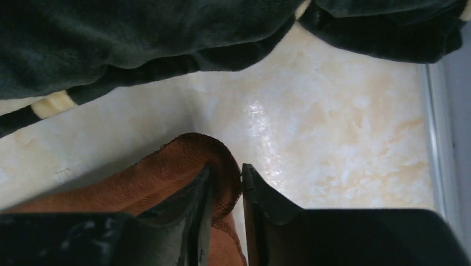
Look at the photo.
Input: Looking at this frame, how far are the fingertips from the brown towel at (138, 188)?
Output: Around 9.3 cm to the brown towel at (138, 188).
